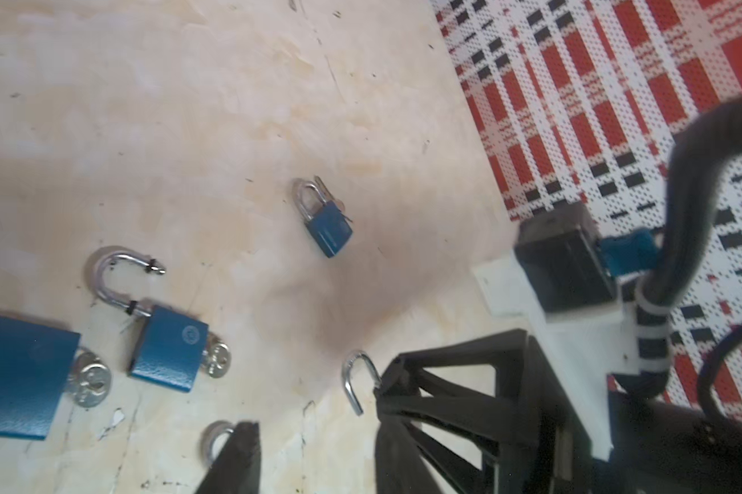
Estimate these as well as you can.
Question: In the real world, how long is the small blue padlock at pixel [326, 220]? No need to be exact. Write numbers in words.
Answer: sixty-four millimetres

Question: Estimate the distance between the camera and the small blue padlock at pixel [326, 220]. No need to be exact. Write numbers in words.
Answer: three hundred twenty-seven millimetres

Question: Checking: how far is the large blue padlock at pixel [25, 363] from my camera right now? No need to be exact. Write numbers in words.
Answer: one hundred sixty-nine millimetres

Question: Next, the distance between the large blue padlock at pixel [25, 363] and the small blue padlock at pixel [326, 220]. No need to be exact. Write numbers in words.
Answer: two hundred sixteen millimetres

